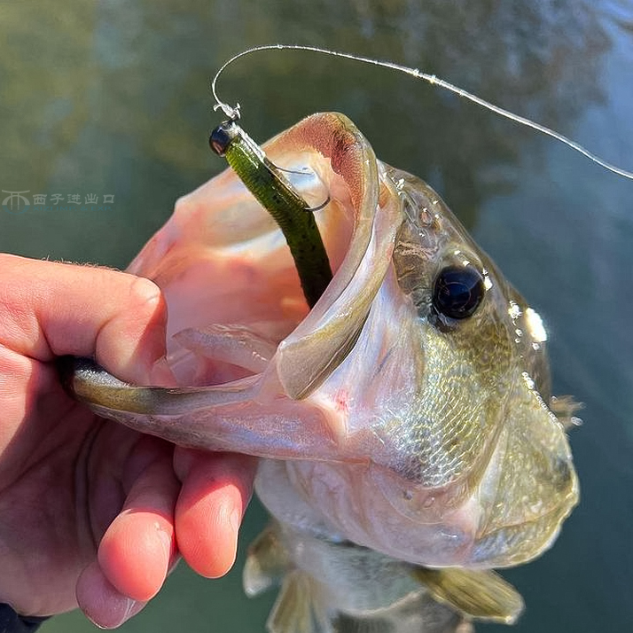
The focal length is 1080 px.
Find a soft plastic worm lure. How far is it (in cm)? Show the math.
Location: (277, 205)
Edges: (225, 121), (326, 286)
Apparent size = sqrt((326 - 225)^2 + (286 - 121)^2) = 193 px
Actual size: about 6.0 cm
Distance = focal length * actual size / apparent size = 1080 * 6.0 / 193 = 33.6 cm
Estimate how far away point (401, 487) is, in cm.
39.3
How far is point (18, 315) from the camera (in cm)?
37.2
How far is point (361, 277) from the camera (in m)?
0.32
